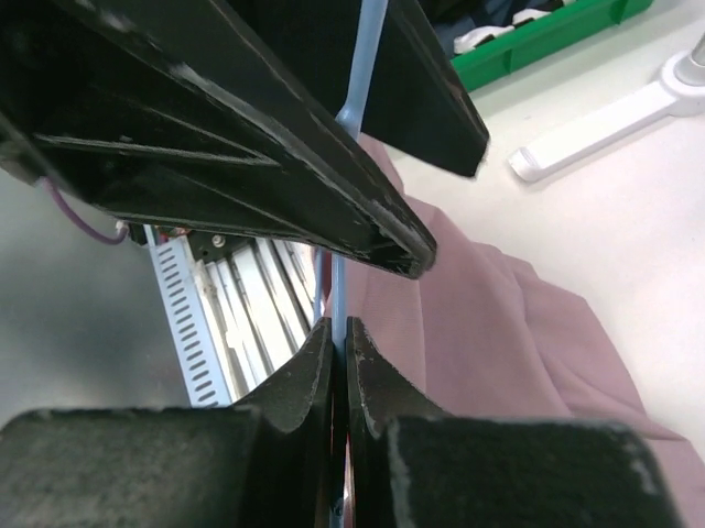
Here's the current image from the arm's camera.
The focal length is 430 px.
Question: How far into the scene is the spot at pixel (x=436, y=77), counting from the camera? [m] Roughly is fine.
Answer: The spot at pixel (x=436, y=77) sits about 0.09 meters away.

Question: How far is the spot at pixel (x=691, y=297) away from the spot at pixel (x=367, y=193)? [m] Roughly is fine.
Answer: Roughly 0.39 meters.

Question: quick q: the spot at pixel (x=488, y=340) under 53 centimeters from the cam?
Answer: Yes.

